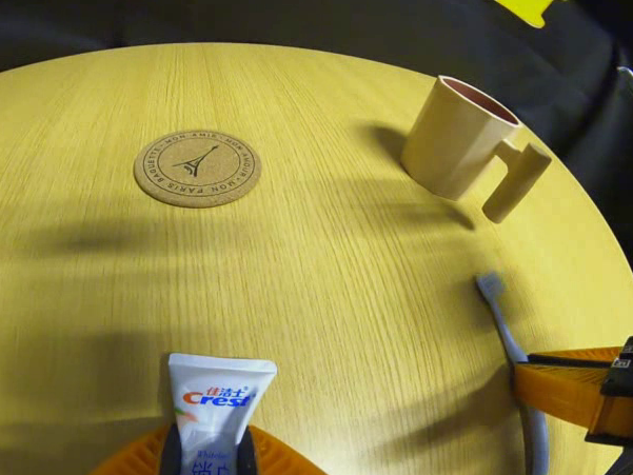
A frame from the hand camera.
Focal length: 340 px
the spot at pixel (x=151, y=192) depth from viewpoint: 19 centimeters
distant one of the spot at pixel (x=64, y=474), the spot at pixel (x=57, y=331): the spot at pixel (x=57, y=331)
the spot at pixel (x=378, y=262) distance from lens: 21 centimeters
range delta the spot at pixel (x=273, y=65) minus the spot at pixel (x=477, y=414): 23 centimeters
